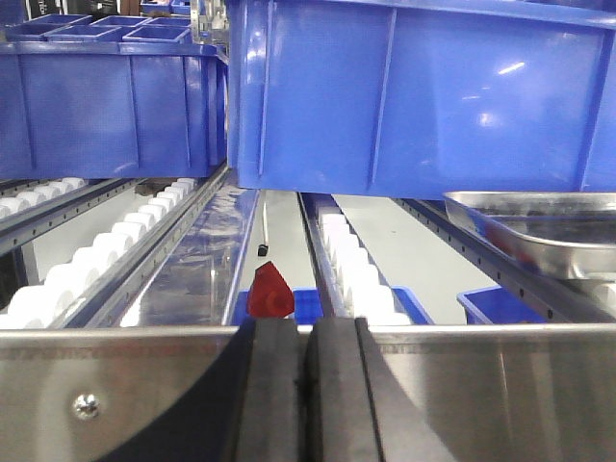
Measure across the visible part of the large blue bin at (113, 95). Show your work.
Actual size ≈ 16.5 cm
Edges: (113, 42), (113, 176)
Size in pixels = 176 - 42 = 134 px
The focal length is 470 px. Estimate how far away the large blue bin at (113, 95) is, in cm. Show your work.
Depth = focal length · actual size / size in pixels = 470 · 16.5 / 134 = 57.9 cm
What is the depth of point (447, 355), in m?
0.154
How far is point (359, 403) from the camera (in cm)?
7.8
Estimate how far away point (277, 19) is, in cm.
38.0
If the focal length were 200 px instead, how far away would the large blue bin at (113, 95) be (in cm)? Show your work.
Depth = focal length · actual size / size in pixels = 200 · 16.5 / 134 = 24.6 cm
